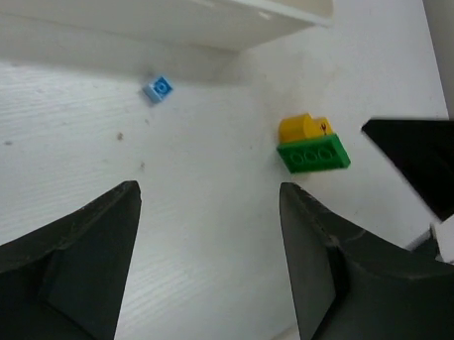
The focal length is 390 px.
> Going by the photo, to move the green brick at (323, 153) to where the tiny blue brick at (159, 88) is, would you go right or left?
left
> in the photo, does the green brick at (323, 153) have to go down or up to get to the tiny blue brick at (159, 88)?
up
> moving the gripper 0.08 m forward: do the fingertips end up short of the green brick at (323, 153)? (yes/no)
yes
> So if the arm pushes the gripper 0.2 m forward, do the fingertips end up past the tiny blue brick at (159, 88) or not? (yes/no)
yes
